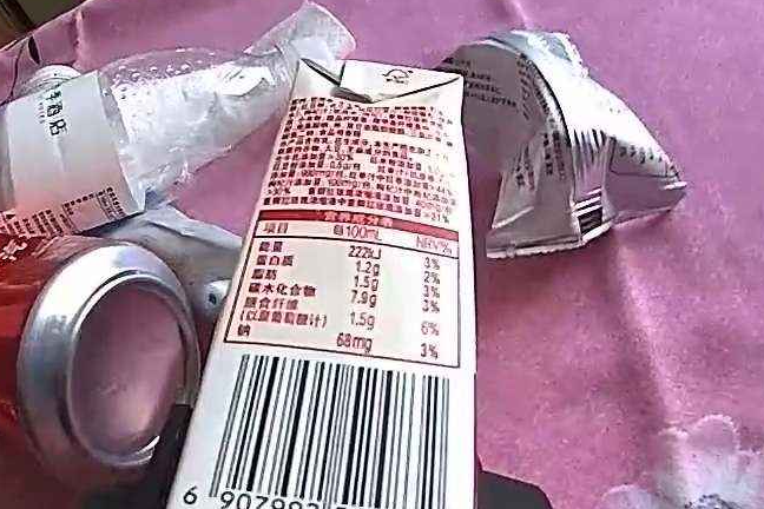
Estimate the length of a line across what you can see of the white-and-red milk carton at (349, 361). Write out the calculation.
Actual span ~ 3.6 cm
Opposite edges: (213, 346), (473, 375)
Span in the image = sqrt((473 - 213)**2 + (375 - 346)**2) = 262 px
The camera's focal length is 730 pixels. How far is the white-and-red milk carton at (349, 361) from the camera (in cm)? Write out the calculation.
Distance from the camera = focal length * actual span / span in the image = 730 * 3.6 / 262 = 10.0 cm
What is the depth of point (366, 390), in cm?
9.5
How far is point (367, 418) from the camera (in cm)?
9.2
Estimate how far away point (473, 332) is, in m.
0.10
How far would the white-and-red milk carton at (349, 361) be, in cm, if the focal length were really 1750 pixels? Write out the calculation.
Distance from the camera = focal length * actual span / span in the image = 1750 * 3.6 / 262 = 24.0 cm
